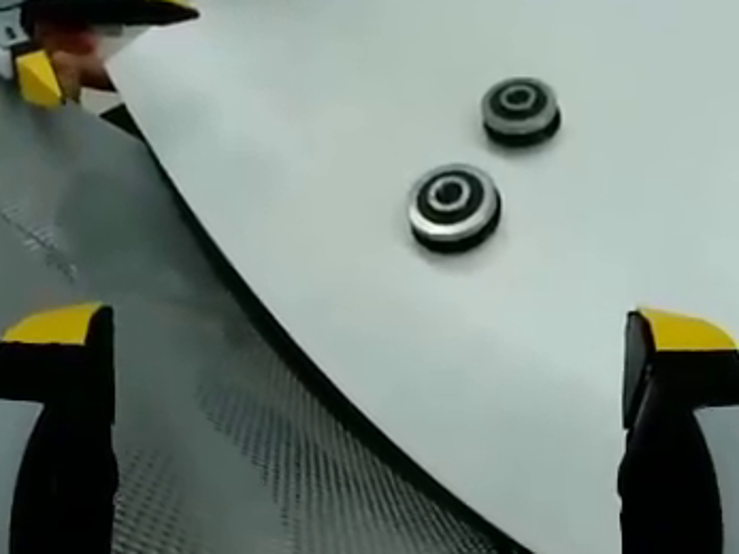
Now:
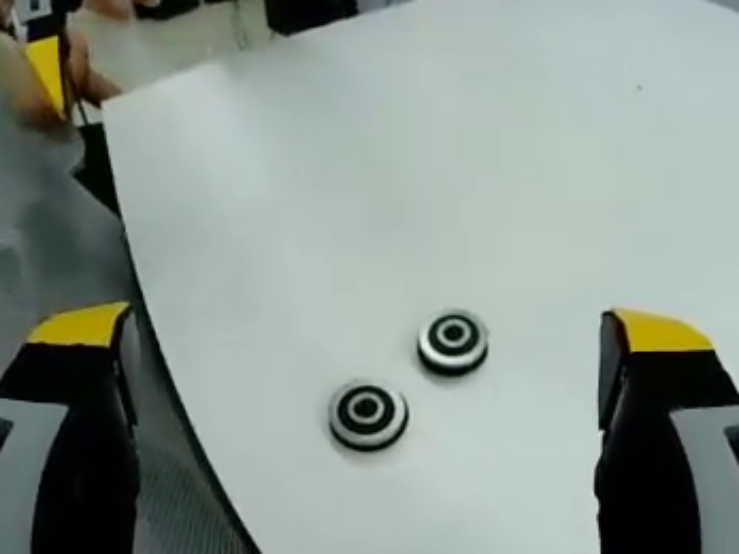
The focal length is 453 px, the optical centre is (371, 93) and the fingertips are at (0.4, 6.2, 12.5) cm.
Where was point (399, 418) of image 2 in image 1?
[490, 198]
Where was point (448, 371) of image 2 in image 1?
[520, 141]
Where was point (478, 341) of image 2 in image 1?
[546, 103]
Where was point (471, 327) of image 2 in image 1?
[536, 89]
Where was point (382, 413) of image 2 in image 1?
[469, 196]
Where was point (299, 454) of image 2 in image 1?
[382, 279]
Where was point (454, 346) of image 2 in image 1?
[521, 109]
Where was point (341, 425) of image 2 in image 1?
[423, 219]
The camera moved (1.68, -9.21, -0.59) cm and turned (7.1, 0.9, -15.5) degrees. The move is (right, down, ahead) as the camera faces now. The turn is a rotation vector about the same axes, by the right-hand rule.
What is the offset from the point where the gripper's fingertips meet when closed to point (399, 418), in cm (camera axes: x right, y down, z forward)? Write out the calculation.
Same point in image 1: (490, 198)
Lens distortion: too large to triangulate
Depth ≈ 20.0 cm
Right of the camera ≈ 1.5 cm
Down from the camera ≈ 17.7 cm
From the fingertips = (right, down, depth) − fingertips = (1.5, 17.7, 20.0) − (0.4, 6.2, 12.5) = (1.1, 11.5, 7.5) cm
Between the fingers? no
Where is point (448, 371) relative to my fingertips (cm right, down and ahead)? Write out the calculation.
Same point in image 1: (520, 141)
Lens distortion: too large to triangulate
Depth ≈ 22.9 cm
Right of the camera ≈ 4.5 cm
Down from the camera ≈ 16.5 cm
From the fingertips = (right, down, depth) − fingertips = (4.5, 16.5, 22.9) − (0.4, 6.2, 12.5) = (4.1, 10.3, 10.4) cm
Between the fingers? no
